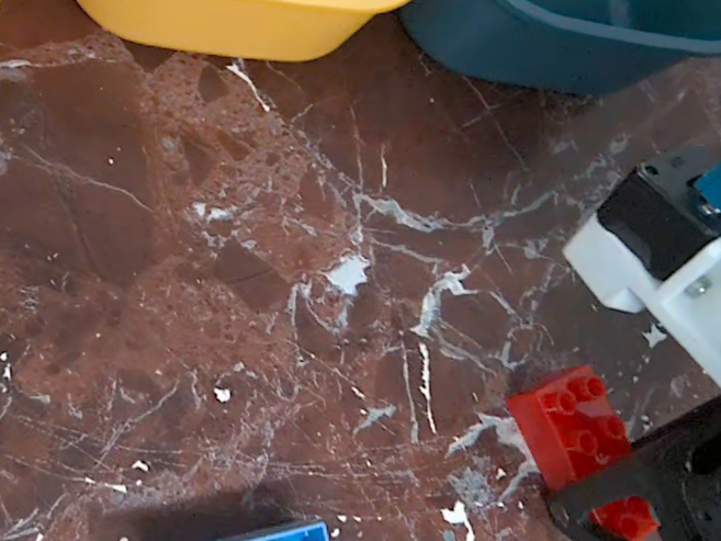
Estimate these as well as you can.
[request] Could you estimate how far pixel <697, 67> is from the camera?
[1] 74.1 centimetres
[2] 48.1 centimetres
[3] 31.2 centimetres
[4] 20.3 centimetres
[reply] 2
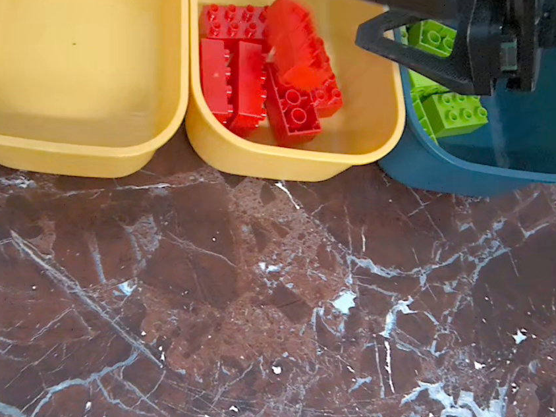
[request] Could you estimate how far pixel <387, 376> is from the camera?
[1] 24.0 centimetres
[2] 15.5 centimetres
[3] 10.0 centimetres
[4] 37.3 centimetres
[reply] 4
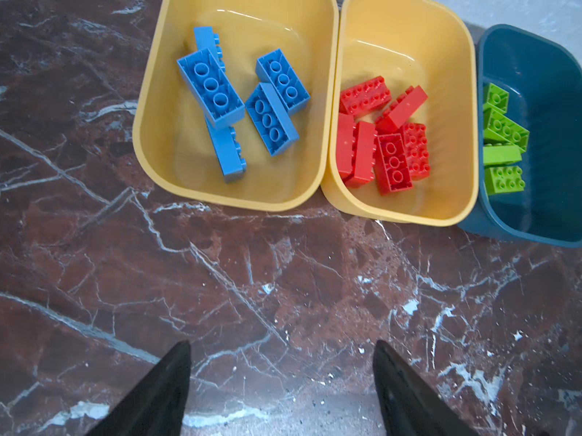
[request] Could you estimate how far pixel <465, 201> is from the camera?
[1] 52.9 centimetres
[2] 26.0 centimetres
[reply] 2
